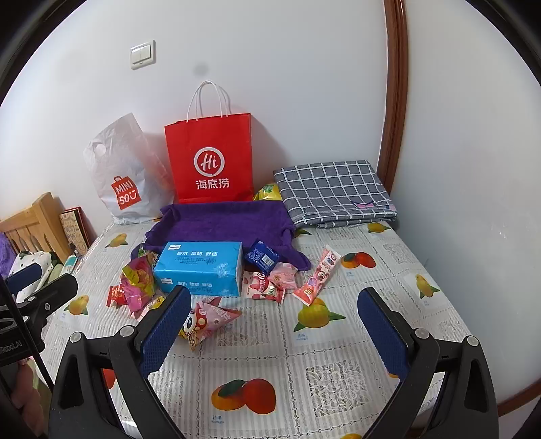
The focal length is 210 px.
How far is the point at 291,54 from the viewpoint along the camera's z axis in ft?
1.454

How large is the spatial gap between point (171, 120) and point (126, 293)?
1.667 ft

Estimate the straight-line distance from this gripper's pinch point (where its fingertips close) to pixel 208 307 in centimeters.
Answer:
18.5

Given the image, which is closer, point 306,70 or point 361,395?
point 361,395

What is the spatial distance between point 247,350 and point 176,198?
510mm

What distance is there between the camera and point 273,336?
28.1 centimetres

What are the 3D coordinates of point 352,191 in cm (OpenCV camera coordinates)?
(23.9, -11.7, 60.4)

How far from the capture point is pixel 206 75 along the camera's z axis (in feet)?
1.492

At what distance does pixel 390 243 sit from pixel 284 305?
1.036 feet

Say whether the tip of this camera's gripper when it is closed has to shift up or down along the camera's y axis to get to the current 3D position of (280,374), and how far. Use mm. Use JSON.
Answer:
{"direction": "down", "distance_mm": 158}

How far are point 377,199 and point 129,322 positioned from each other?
2.301ft

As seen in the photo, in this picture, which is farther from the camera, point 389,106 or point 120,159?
point 389,106

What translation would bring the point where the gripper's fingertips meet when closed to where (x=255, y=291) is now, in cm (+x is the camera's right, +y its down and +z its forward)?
(-3.3, 6.7, 20.9)

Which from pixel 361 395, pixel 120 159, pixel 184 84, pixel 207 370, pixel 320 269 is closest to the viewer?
pixel 361 395

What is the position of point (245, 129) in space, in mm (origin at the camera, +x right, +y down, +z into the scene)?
(-74, -254, 481)

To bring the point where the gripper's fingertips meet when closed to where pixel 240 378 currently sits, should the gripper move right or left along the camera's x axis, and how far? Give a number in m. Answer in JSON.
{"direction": "left", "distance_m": 0.046}

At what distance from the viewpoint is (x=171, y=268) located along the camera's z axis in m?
0.323

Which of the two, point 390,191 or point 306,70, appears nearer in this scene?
point 306,70

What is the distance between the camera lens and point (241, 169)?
1.764ft

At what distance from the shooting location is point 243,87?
1.627ft

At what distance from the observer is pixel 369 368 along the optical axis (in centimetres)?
22.5

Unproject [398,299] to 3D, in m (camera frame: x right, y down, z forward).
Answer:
(0.229, 0.130, 0.323)

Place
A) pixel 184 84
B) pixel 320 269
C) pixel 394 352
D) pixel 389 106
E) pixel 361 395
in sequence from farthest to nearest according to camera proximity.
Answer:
pixel 389 106, pixel 184 84, pixel 320 269, pixel 361 395, pixel 394 352

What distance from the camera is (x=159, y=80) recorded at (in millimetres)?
432

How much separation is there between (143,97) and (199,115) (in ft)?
0.687

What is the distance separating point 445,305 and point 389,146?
0.545 metres

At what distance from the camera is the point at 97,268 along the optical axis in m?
0.378
